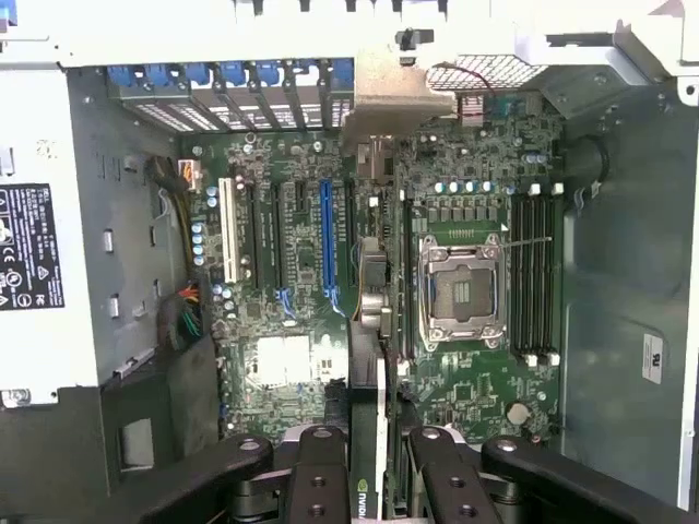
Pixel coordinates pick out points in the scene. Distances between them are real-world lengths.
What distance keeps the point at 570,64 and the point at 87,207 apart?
270 millimetres

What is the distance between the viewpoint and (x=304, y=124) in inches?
13.46

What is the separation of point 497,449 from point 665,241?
0.226 metres

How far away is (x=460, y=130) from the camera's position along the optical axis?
363mm

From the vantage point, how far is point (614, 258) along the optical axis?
0.311 m

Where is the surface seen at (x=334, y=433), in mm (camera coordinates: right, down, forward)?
(-3, 42, 107)

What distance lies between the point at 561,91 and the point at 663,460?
245mm

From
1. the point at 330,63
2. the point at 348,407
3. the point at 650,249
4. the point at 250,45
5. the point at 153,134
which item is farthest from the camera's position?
the point at 153,134

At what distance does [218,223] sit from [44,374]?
17.5cm

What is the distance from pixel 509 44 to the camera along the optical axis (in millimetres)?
212

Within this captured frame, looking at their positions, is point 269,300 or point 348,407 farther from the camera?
point 269,300

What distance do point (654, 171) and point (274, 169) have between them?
27.0 cm

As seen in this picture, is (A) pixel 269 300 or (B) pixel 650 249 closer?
(B) pixel 650 249

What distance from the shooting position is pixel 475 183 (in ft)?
1.207

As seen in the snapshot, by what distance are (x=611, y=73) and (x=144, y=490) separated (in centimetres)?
28.7

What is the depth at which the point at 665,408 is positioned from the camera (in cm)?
25.7

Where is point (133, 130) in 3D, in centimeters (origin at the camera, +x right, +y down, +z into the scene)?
(-14.1, -9.0, 28.0)

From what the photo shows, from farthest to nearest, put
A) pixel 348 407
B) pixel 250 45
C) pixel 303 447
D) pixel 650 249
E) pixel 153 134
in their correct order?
pixel 153 134
pixel 650 249
pixel 250 45
pixel 348 407
pixel 303 447

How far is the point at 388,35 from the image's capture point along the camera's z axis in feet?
0.689

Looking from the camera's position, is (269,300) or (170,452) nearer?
(170,452)

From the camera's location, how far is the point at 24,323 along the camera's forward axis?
0.221m

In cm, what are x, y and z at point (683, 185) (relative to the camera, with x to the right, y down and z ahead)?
(18.6, -4.6, 23.6)

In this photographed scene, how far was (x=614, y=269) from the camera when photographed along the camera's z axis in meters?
0.311
